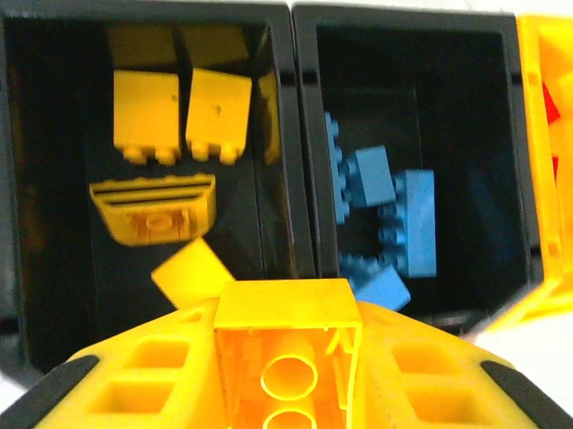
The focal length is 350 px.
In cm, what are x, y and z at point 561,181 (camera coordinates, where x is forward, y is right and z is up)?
(27.1, 21.6, 2.4)

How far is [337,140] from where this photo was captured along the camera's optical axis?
0.236 meters

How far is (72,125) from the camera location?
0.188m

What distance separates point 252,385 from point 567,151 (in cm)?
30.5

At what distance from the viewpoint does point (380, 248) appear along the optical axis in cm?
23.8

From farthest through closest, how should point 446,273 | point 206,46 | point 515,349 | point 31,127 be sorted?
point 515,349 → point 446,273 → point 206,46 → point 31,127

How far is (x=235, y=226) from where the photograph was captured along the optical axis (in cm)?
21.8

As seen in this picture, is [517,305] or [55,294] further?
[517,305]

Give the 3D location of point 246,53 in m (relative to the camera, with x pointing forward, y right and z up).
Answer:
(0.174, -0.019, 0.080)

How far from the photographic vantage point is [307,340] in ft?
0.267

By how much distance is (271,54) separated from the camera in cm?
15.2

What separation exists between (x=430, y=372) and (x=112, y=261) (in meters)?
0.187

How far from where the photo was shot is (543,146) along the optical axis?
0.179m

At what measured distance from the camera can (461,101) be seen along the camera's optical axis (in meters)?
0.208

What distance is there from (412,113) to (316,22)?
122 mm

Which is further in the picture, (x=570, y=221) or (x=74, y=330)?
(x=570, y=221)

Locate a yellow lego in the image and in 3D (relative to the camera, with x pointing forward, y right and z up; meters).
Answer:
(286, 309), at (0.077, 0.000, -0.021)

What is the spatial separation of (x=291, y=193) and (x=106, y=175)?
12.1cm
